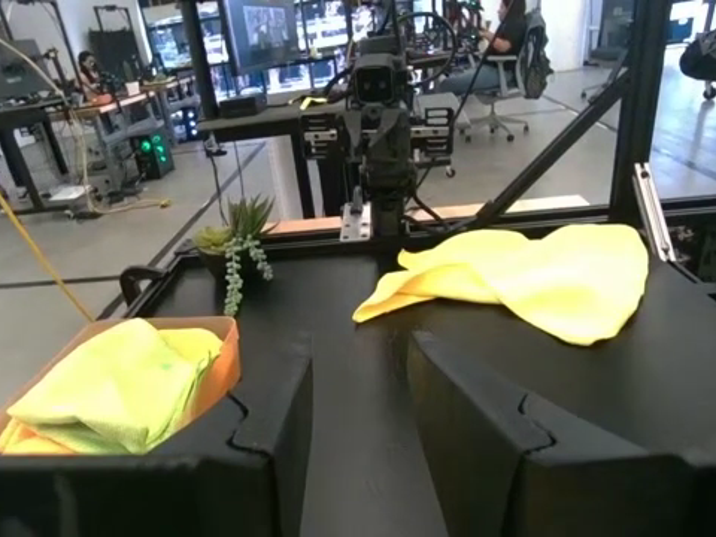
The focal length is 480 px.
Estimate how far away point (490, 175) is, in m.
3.398
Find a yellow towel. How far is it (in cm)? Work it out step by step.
Position in the image: (569, 278)
Edge pixels: (379, 284), (643, 284)
Size in the image = 643 − 379 = 264 px
Physical size ≈ 31.3 cm
Distance from the camera = focal length × physical size / size in the image = 480 × 31.3 / 264 = 56.9 cm
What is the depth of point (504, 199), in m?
0.767
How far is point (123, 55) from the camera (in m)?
4.516
